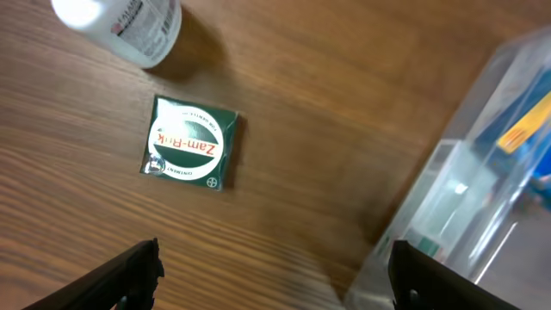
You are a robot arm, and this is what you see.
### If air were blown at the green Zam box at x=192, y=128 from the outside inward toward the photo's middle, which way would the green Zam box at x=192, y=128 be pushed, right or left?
right

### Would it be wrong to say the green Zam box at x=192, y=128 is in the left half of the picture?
no

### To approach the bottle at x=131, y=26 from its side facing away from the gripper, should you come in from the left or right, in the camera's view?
left

